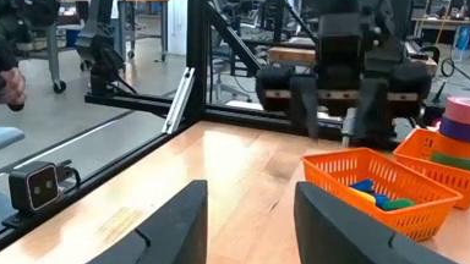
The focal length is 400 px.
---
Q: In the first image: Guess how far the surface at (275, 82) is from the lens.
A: Close to 47.8 cm.
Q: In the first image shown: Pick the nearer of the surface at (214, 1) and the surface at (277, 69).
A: The surface at (277, 69), I think.
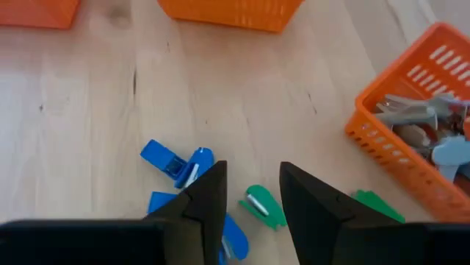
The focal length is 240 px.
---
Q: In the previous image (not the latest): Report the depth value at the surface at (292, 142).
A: About 72.1 cm.
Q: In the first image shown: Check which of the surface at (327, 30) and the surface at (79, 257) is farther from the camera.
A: The farther one is the surface at (327, 30).
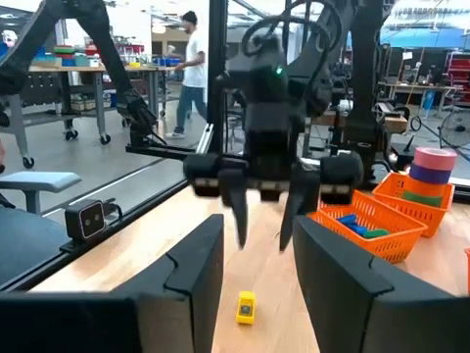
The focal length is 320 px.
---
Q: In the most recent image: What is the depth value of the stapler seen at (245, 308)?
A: I'd say 32.7 cm.
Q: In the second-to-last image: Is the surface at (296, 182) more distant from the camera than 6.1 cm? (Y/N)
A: Y.
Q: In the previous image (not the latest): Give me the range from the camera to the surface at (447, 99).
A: Looks like 19.3 cm.
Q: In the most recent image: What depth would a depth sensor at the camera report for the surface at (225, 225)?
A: Its depth is about 52.3 cm.
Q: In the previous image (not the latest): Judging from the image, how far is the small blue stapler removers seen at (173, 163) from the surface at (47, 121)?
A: I get 13.3 cm.
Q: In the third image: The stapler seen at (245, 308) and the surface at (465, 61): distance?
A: The distance is about 481.0 cm.
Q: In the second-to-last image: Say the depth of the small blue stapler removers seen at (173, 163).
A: About 19.1 cm from the camera.
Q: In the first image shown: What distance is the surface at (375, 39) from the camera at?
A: About 44.6 cm.
